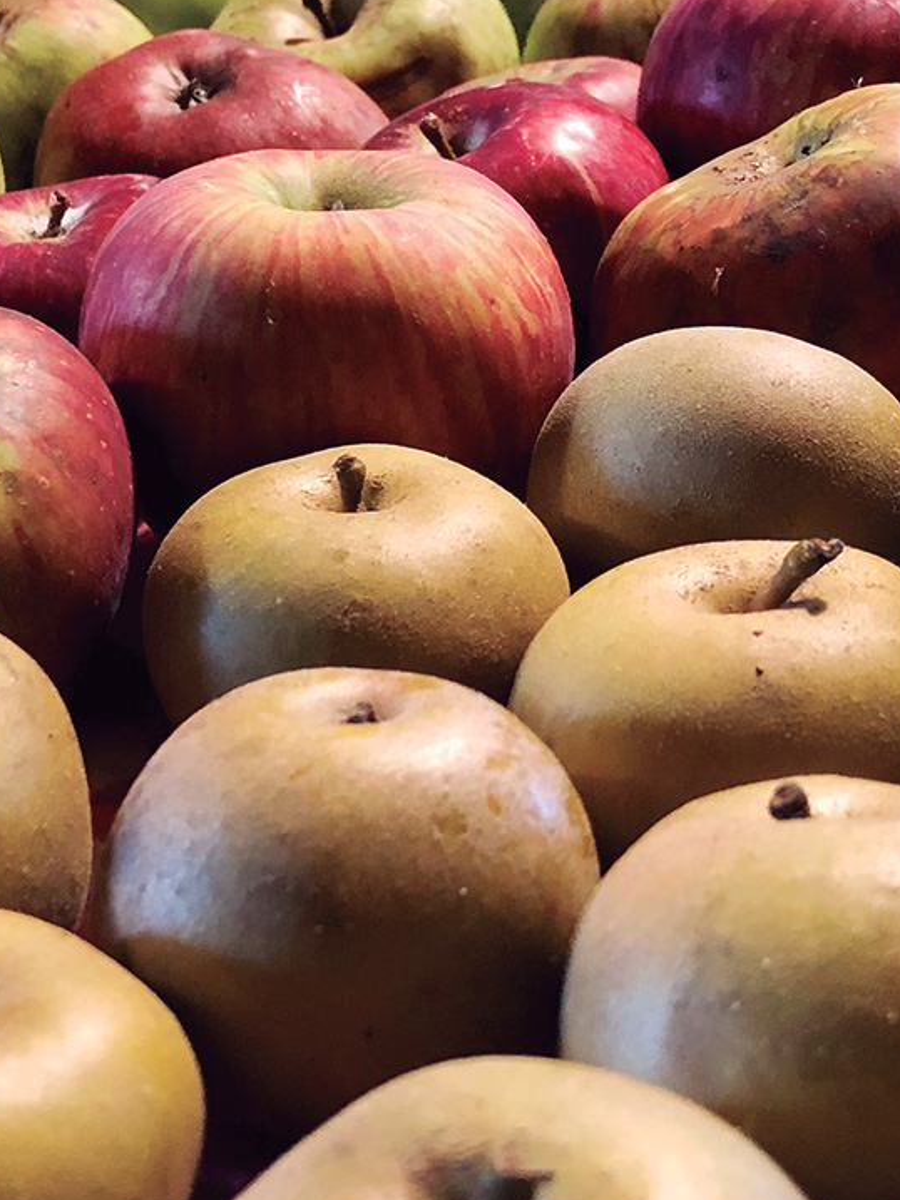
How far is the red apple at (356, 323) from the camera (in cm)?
38.6
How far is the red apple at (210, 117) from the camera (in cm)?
48.2
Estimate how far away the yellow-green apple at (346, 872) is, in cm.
25.9
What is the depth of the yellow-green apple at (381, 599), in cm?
32.5
